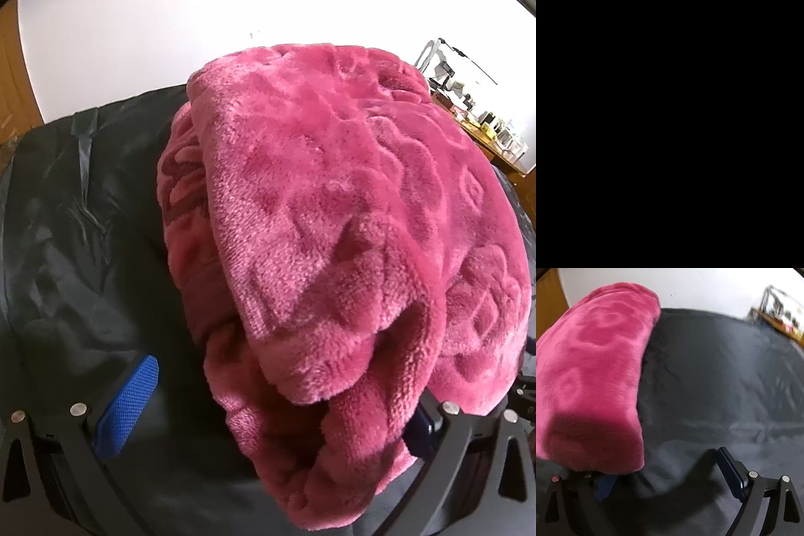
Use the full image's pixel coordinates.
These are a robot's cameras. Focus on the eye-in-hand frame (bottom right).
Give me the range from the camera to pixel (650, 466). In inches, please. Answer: Its depth is about 4.7 in.
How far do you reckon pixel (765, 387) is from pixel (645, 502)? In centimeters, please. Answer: It comes to 23.7 cm.
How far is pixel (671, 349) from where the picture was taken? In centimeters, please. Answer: Close to 19.8 cm.
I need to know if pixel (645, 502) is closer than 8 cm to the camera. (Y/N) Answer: N.
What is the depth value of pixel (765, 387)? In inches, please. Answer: 6.6 in or so.
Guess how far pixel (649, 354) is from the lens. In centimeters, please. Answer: I'd say 19.5 cm.
